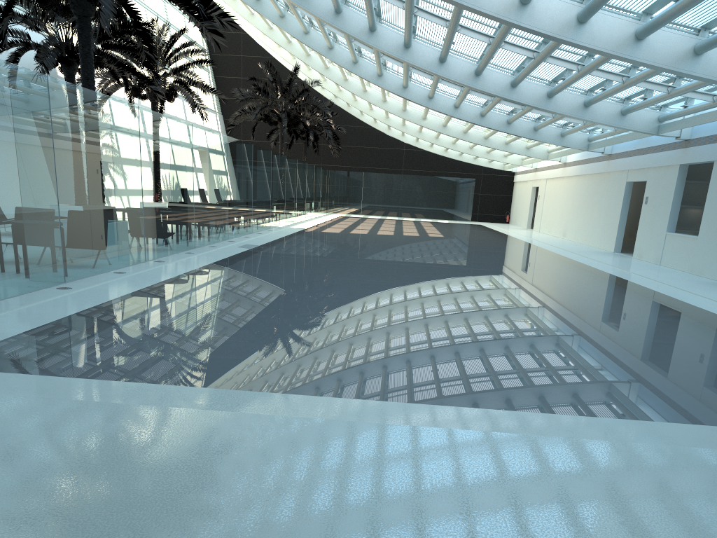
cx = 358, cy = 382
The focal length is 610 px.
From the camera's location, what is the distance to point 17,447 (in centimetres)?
338

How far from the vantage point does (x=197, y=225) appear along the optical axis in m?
14.0

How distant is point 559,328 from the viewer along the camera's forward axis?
305 inches

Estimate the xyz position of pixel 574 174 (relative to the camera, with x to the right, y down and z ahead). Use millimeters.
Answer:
(9082, -8736, 25667)

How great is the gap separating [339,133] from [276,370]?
37.5 metres

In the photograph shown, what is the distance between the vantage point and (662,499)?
324 centimetres

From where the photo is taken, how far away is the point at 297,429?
3872 mm

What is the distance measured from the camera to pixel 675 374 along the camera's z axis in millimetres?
5887

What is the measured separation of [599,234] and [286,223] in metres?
12.1

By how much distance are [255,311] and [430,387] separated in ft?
11.1

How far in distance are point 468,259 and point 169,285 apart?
347 inches

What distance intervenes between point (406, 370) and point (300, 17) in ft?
58.4

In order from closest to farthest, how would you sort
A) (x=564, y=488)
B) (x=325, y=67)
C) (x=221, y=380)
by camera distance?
1. (x=564, y=488)
2. (x=221, y=380)
3. (x=325, y=67)

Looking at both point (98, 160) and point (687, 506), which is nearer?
point (687, 506)

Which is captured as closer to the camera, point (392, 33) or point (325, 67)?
point (392, 33)

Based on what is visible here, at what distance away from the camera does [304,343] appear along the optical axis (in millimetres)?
6217

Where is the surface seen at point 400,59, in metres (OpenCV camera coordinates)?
(1.06, -8.21, 15.54)

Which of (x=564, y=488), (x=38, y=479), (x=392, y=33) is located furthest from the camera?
(x=392, y=33)

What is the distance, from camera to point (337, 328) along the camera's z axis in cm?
696

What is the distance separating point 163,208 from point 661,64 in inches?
358

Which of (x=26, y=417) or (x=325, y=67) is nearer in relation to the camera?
(x=26, y=417)

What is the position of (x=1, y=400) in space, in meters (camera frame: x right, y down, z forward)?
(-2.38, 0.12, 4.07)

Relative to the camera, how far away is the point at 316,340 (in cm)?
636
